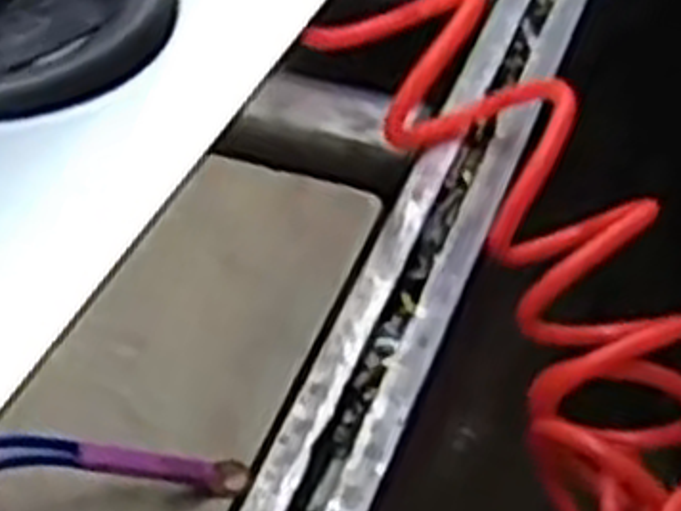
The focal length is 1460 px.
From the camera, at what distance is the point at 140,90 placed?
16.2 cm

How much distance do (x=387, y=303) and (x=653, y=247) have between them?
2.225ft

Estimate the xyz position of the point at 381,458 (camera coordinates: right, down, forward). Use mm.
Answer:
(14, 68, 498)

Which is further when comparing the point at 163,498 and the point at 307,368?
the point at 307,368

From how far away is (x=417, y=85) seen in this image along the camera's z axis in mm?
598

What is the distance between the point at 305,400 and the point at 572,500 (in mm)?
143

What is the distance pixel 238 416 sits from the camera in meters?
0.513

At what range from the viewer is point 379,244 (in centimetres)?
58.1

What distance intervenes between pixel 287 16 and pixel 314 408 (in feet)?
1.156

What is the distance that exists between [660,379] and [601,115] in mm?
676

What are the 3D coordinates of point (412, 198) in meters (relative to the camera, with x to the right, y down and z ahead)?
(0.029, -0.023, 0.602)

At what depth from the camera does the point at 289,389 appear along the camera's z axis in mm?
524

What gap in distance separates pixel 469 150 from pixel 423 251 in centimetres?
7.2

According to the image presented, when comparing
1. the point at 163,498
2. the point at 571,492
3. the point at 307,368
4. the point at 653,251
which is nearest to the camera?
the point at 163,498

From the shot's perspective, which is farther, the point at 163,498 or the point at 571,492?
the point at 571,492

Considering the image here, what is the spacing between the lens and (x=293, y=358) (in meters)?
0.535

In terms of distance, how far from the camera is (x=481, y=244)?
0.582 meters

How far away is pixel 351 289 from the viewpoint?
0.556 metres

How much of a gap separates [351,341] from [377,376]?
0.053 feet

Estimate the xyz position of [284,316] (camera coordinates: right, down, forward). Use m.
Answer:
(-0.021, 0.023, 0.553)

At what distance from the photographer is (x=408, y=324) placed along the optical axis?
0.546 m

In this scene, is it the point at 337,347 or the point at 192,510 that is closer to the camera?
the point at 192,510

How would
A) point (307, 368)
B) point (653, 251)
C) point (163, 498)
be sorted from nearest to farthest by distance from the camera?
point (163, 498) < point (307, 368) < point (653, 251)
